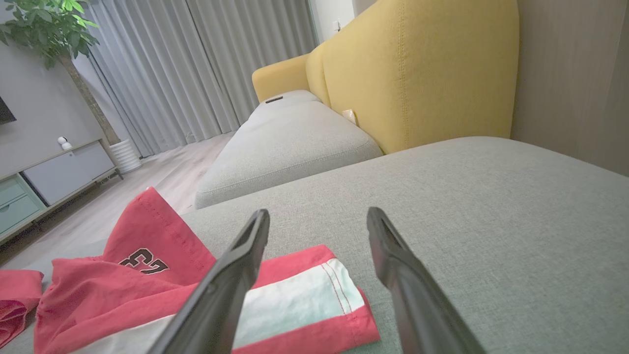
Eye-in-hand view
- In this picture, how far from the camera is point (64, 153)? Measure in cm. Tell me briefly.
- It's 208.0 cm away.
- Would the hem at (345, 292) be more than 24 cm from the camera in this shot? Write 1 for yes and 0 for no.
- 0
- How far off is point (302, 287) from whoever took this picture? Measure in cm. Tell me briefly.
- Approximately 18.0 cm.
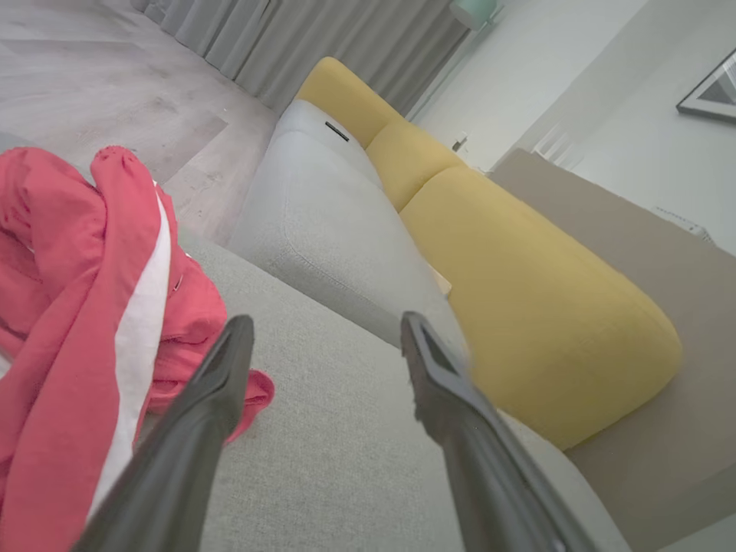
- In this picture, how far from the camera is the backrest at (524, 307)? Measure in cm. Tell me briefly.
- It's 93.3 cm away.
- Would point (37, 234) be more than 31 cm from the camera in this shot? Write 1 for yes and 0 for no.
- 0
- How far off is point (363, 456) from whoever took this picture? Measure in cm. Tell me briefly.
- Approximately 30.6 cm.
